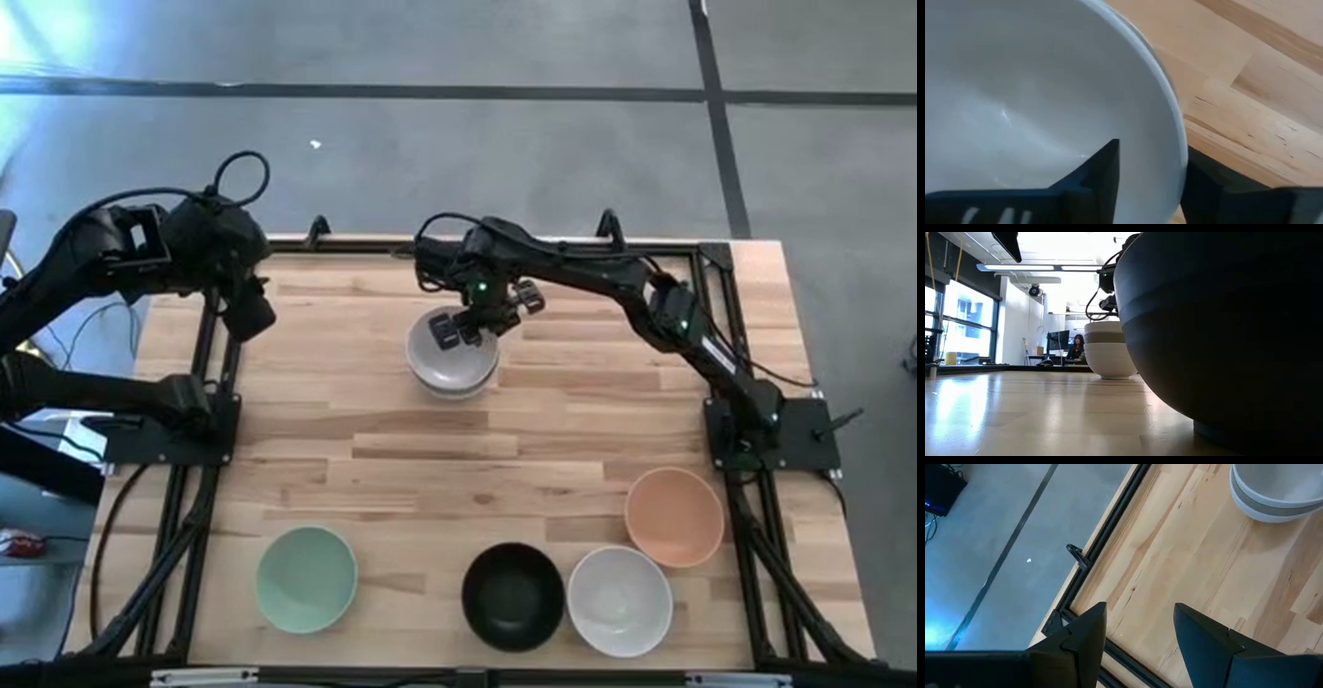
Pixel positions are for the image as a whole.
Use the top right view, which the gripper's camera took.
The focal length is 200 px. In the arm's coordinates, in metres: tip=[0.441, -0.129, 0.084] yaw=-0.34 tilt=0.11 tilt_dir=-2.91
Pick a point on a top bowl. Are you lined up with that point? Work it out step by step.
Top bowl: at (1038, 118)
Spot straight below the gripper: (1147, 92)
Gap right in the picture ~ -0.081 m
Gap up in the picture ~ -0.004 m
Picture right, in the arm's axes = (cos(yaw), sin(yaw)) = (cos(-0.34), sin(-0.34)) = (0.943, -0.333)
Picture up, in the arm's axes = (-sin(yaw), cos(yaw)) = (0.333, 0.943)
Move = gap right * picture right + gap up * picture up = -0.081 * (0.943, -0.333) + (-0.004) * (0.333, 0.943) = (-0.078, 0.023) m
New position = tip + move = (0.441, -0.129) + (-0.078, 0.023) = (0.363, -0.106) m
Distance to move = sqrt((-0.078)**2 + 0.023**2) = 0.081 m
Lined up (within 0.02 m)? 0.081 >= 0.02, so no
